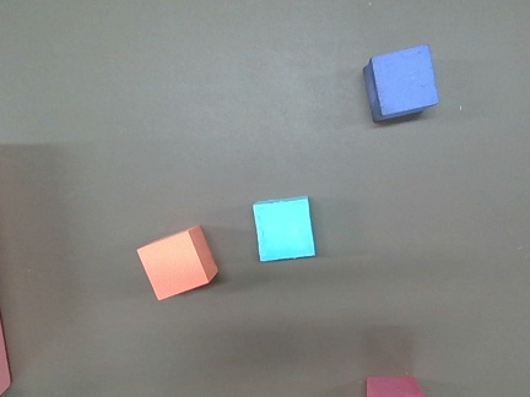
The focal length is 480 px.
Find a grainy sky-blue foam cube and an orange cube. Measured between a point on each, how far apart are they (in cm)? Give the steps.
Grainy sky-blue foam cube: at (285, 232), depth ≈ 49.7 cm
Orange cube: at (178, 262), depth ≈ 50.0 cm
Difference in the image plane ≈ 11.7 cm
Depth difference = 50.0 - 49.7 = 0.3 cm
Distance = √(difference in the image plane² + depth difference²) = √(11.7² + 0.3²) = 11.7 cm
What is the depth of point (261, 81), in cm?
53.0
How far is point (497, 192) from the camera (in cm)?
55.0
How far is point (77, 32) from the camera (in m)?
0.521
